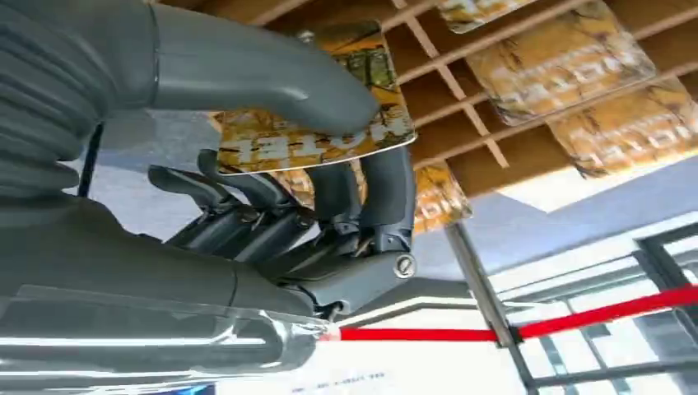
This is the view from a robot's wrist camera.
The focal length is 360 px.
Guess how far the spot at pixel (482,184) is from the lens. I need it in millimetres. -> About 217 millimetres from the camera.
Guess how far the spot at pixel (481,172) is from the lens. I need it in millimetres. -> About 219 millimetres from the camera.
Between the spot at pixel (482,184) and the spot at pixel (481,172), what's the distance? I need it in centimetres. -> About 0.8 centimetres, straight-line.
